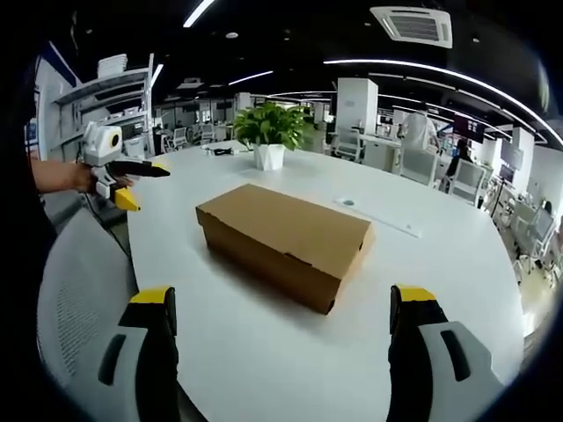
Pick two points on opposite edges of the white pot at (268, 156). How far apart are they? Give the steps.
Physical size ≈ 13.3 cm
Opposite edges: (254, 157), (282, 157)
Size in pixels = 282 - 254 = 28 px
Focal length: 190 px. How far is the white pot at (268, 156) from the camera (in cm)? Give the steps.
Distance = focal length × physical size / size in pixels = 190 × 13.3 / 28 = 90.2 cm
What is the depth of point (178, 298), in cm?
25.1
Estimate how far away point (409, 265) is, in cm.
32.0
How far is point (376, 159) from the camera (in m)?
2.831
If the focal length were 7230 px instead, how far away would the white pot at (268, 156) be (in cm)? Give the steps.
Distance = focal length × physical size / size in pixels = 7230 × 13.3 / 28 = 3434.2 cm
